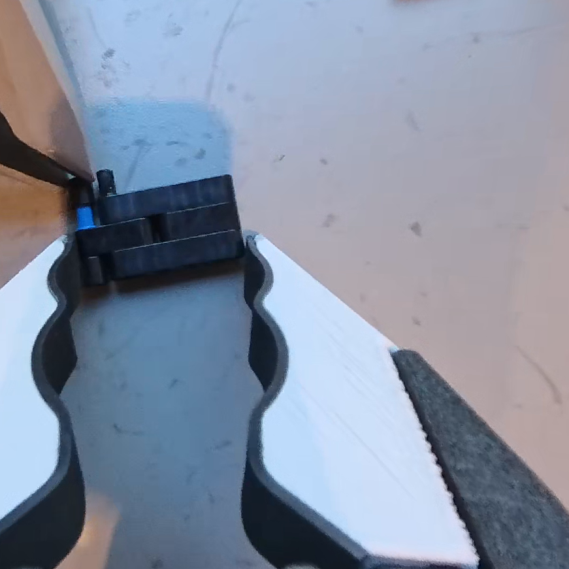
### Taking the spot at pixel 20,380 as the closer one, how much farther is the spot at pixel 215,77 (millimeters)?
78 mm

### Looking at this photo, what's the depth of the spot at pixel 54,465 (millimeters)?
67 mm

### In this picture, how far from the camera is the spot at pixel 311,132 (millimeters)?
161 mm

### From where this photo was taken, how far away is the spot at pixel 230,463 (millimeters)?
152 mm

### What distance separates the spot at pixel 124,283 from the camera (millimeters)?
149 mm

